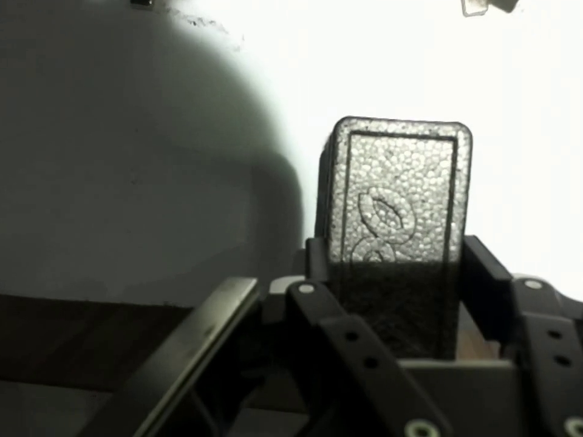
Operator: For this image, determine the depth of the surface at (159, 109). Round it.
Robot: That's 21 cm.
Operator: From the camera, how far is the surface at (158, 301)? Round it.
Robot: Close to 21 cm.
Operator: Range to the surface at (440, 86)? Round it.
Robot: I'd say 19 cm.
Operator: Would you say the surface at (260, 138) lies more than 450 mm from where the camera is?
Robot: no
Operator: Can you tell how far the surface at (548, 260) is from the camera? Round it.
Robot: Looks like 18 cm.
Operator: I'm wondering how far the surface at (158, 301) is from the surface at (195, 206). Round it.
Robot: They're about 5 cm apart.
